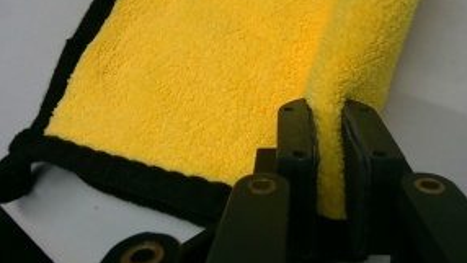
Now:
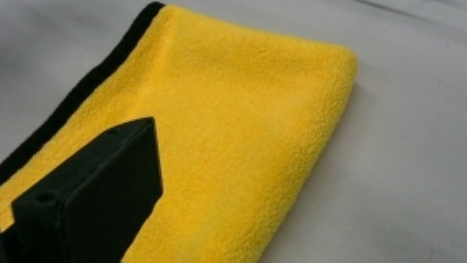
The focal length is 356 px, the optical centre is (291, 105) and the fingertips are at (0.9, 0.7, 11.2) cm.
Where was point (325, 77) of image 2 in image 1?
out of view
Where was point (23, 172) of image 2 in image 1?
[111, 21]
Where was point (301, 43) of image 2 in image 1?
out of view
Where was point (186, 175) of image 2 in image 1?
out of view
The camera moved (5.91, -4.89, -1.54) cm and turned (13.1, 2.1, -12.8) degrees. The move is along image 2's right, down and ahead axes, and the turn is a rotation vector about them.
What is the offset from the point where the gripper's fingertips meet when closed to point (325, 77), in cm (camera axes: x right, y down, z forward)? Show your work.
Match in image 1: out of view, so can't triangulate
Estimated depth ≈ 17.9 cm
Right of the camera = (x - centre x) × depth / focal length = (325 - 291) × 17.9 / 356 = 1.7 cm
Down from the camera = (y - centre y) × depth / focal length = (77 - 105) × 17.9 / 356 = -1.4 cm
Offset = (right, down, depth) - fingertips = (1.7, -1.4, 17.9) - (0.9, 0.7, 11.2) = (0.8, -2.1, 6.7) cm
Between the fingers? no
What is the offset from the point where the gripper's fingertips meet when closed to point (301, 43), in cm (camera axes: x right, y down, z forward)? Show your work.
Match in image 1: out of view, so can't triangulate
Estimated depth ≈ 18.9 cm
Right of the camera = (x - centre x) × depth / focal length = (301 - 291) × 18.9 / 356 = 0.5 cm
Down from the camera = (y - centre y) × depth / focal length = (43 - 105) × 18.9 / 356 = -3.3 cm
Offset = (right, down, depth) - fingertips = (0.5, -3.3, 18.9) - (0.9, 0.7, 11.2) = (-0.4, -4.0, 7.7) cm
Between the fingers? no
